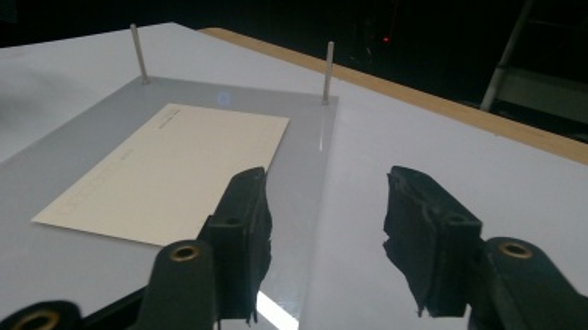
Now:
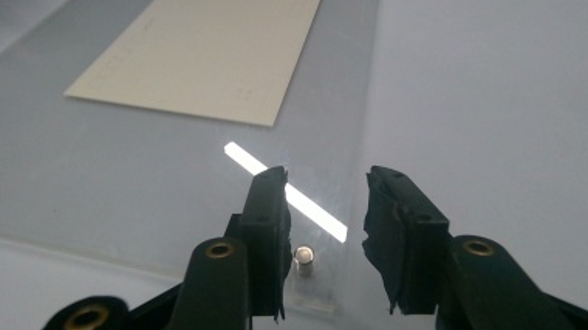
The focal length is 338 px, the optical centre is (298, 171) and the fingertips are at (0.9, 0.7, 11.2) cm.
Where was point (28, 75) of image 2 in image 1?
out of view
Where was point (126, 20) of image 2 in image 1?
[105, 150]
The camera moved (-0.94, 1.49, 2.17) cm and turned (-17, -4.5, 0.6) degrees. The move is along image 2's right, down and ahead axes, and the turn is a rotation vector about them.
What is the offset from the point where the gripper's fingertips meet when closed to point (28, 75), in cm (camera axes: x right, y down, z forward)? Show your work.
Same point in image 1: out of view, so can't triangulate
Depth by eye ≈ 21.7 cm
Right of the camera ≈ -17.5 cm
Down from the camera ≈ -6.3 cm
Offset = (right, down, depth) - fingertips = (-17.5, -6.3, 21.7) - (0.9, 0.7, 11.2) = (-18.4, -7.0, 10.5) cm
If I closed now, would that point be between the fingertips? no
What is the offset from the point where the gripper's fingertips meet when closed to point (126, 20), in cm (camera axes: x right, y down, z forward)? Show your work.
Same point in image 1: (105, 150)
Lens distortion: small
With the camera's turn undone = (105, 150) rotated by (17, 4.5, -0.6) degrees = (127, 49)
Parallax in y = 49 - 20 = 29 px
Pixels from centre = 49 - 171 = -122 px
Depth = (focal length · move down - pixels from centre · move ahead) / parallax = (338 · 1.49 - (-122) · 2.17) / 29 = (503.62 - (-264.74)) / 29 = 768.36 / 29 = 26.5 cm
Right of the camera ≈ -13.6 cm
Down from the camera ≈ -12.0 cm
Offset = (right, down, depth) - fingertips = (-13.6, -12.0, 26.5) - (0.9, 0.7, 11.2) = (-14.5, -12.7, 15.3) cm
If I closed now, would that point be between the fingertips? no
